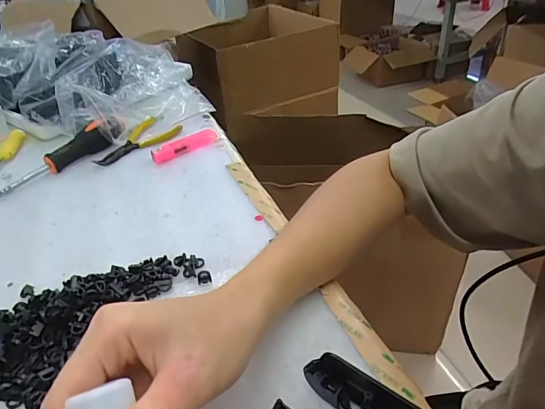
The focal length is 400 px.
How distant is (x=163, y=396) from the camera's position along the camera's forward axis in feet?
0.472

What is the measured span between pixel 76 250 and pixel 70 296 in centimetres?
7.2

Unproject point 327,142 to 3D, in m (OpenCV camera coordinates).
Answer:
(0.151, -0.173, 1.119)

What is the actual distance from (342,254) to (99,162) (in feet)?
1.011

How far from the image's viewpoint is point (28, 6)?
0.925m

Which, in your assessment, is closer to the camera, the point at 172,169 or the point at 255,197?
the point at 255,197

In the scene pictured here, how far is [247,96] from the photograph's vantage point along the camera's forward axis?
134.2 centimetres

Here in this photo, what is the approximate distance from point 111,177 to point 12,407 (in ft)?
0.825

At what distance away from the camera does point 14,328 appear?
0.243 m

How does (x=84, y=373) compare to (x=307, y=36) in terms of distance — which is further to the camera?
(x=307, y=36)

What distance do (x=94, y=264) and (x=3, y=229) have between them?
12.2 centimetres

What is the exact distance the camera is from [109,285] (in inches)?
10.80

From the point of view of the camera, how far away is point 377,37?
248.4 cm

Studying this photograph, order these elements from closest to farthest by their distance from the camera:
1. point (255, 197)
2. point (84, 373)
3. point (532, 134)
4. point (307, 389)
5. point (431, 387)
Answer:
point (84, 373), point (307, 389), point (532, 134), point (255, 197), point (431, 387)

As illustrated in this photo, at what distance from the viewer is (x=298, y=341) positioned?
24.2 cm

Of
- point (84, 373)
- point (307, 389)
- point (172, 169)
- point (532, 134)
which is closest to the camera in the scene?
point (84, 373)

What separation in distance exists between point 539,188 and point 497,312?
626 mm

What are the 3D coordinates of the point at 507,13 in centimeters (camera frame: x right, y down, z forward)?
(110.5, -90.0, 195.8)

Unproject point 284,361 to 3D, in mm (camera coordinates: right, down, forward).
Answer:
(7, 91, 232)

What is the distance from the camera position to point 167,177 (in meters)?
0.412

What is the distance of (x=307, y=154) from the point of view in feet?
3.820

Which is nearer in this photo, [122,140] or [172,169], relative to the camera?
[172,169]

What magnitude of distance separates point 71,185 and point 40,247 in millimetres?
98
